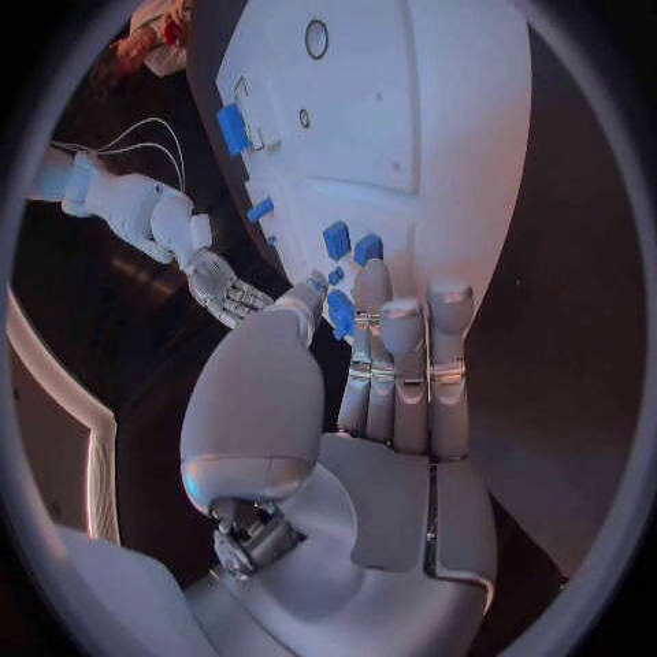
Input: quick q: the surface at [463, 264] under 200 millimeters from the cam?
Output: Yes.
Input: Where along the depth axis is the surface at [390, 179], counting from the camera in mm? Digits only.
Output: 90
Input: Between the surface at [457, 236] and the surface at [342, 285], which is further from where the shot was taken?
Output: surface at [342, 285]
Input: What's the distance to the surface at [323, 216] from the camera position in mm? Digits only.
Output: 170
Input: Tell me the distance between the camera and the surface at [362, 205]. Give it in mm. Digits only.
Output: 125
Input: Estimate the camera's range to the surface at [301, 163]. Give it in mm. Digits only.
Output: 145
